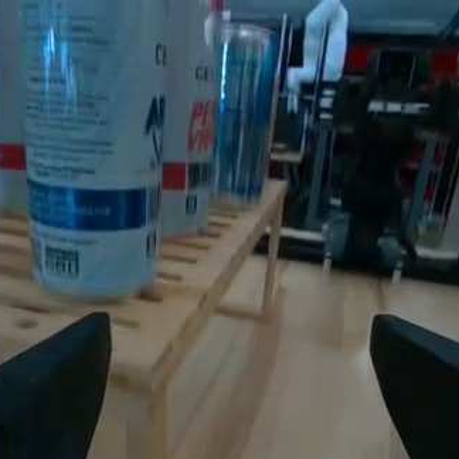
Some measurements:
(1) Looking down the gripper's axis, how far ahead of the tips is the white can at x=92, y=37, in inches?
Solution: 3.2 inches
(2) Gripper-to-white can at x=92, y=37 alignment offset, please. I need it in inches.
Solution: left: 2.1 inches; up: 2.9 inches
